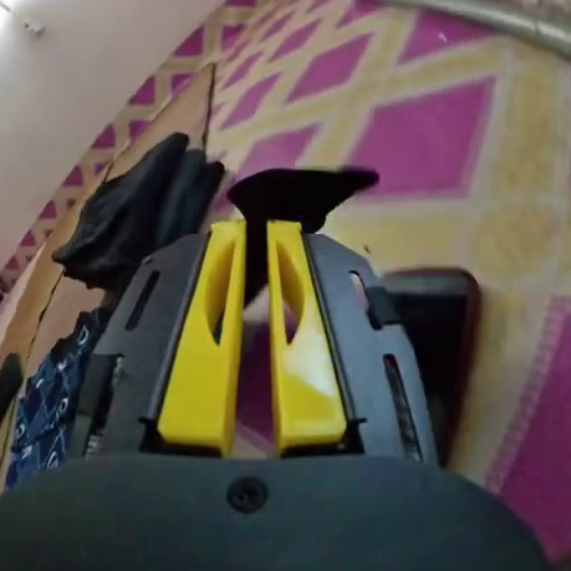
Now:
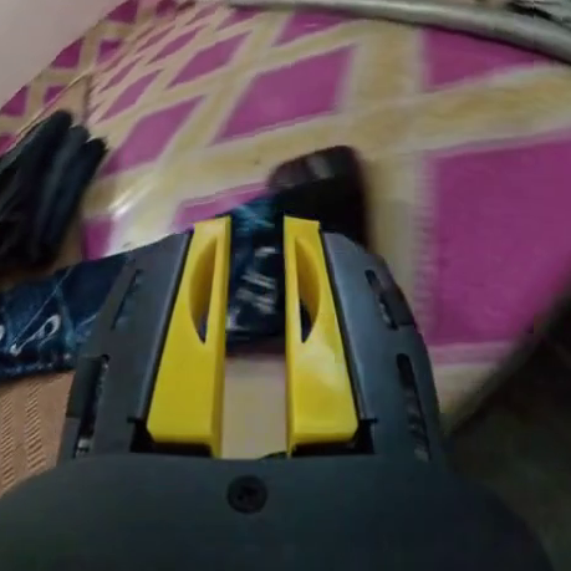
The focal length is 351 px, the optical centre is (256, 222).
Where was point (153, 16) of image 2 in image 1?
out of view
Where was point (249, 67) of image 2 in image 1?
[371, 92]
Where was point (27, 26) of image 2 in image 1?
[147, 18]
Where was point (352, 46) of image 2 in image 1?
[491, 81]
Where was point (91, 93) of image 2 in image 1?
[215, 88]
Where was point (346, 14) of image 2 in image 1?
[483, 27]
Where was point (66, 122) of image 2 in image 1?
[182, 146]
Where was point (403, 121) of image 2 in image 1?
[544, 233]
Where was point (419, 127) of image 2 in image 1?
[561, 250]
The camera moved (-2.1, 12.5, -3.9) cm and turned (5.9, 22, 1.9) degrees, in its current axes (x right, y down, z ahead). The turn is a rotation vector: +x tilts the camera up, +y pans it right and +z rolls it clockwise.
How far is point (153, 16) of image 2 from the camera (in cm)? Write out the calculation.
Match in image 1: out of view, so can't triangulate
Depth ≈ 169.4 cm
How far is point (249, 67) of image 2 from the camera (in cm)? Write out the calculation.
Match in image 1: (371, 92)
Lens distortion: too large to triangulate
Depth ≈ 57.9 cm
